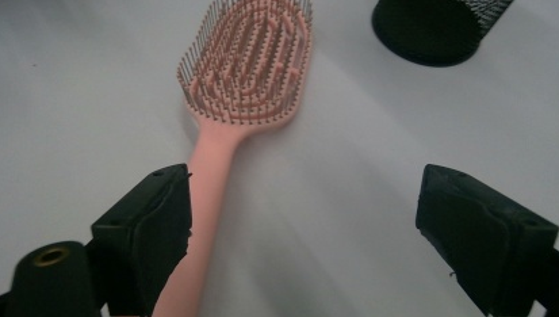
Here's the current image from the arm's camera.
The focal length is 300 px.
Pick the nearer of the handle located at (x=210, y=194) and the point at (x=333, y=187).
handle located at (x=210, y=194)
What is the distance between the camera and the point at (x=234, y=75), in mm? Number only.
187
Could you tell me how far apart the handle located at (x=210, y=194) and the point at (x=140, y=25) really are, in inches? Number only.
6.3
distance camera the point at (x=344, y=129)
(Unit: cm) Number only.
18.5
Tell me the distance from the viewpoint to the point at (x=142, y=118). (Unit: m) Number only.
0.182
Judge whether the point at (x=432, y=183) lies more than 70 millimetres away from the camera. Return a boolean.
true
